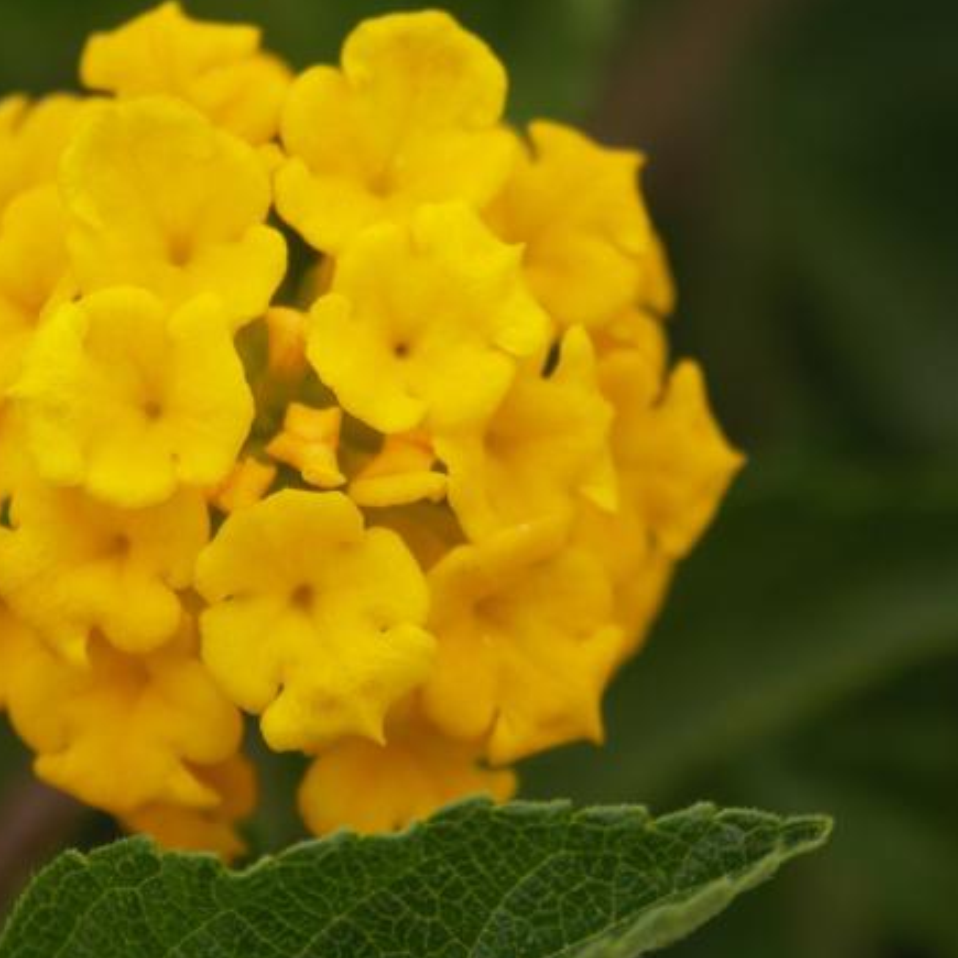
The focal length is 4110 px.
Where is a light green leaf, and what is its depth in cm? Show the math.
Position in the image: (408, 893)
Opposite edges: (5, 932), (824, 840)
Apparent span = sqrt((824 - 5)^2 + (932 - 840)^2) = 824 px
True span ≈ 3.1 cm
Depth = focal length * true span / apparent span = 4110 * 3.1 / 824 = 15.5 cm
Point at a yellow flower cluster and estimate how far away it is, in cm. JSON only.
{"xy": [274, 426], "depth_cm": 16.2}
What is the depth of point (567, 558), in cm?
16.1
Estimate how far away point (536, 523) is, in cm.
15.8
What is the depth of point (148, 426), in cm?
15.6
